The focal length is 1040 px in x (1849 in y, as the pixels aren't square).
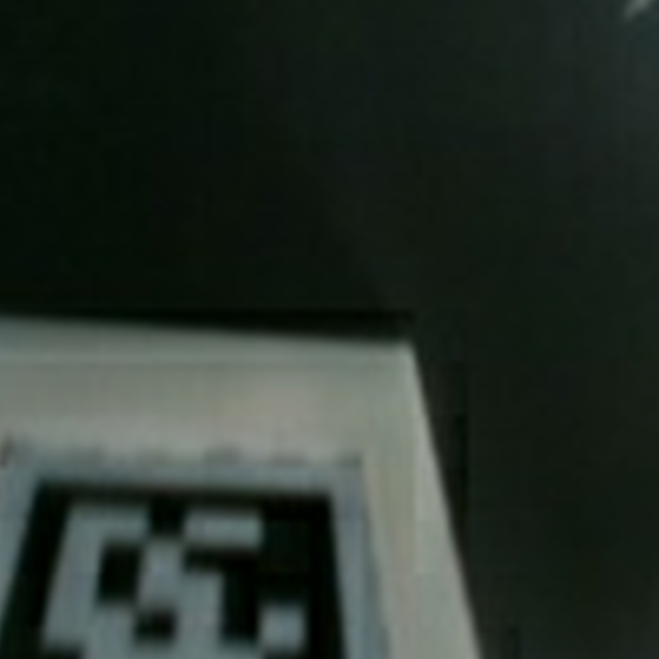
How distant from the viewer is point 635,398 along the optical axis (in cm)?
9.4

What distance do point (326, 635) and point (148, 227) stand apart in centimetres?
3.2

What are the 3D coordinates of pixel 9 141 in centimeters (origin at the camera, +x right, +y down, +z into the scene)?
(-2.6, -0.9, 8.7)

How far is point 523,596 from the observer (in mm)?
97

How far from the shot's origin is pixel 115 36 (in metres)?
0.086

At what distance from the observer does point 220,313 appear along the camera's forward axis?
3.55 inches

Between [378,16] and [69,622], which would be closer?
[69,622]

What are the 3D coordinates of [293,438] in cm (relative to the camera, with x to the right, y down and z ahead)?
(-0.3, 0.5, 8.1)

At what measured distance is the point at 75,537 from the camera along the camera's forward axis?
7.0 cm

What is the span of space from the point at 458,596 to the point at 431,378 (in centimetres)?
2.5

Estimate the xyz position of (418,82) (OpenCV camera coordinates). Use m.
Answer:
(0.008, -0.012, 0.088)

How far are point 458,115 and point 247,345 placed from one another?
2.1 cm

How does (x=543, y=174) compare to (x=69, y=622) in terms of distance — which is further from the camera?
(x=543, y=174)

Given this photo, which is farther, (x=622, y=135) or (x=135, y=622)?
(x=622, y=135)

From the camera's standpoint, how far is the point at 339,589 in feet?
0.226

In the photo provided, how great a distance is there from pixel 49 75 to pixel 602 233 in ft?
0.156

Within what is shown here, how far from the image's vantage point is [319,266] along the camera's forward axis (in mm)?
90

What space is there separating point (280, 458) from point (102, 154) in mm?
22

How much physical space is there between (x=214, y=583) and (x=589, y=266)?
0.133 feet

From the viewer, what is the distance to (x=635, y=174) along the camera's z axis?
90 millimetres

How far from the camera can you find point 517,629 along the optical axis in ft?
0.320
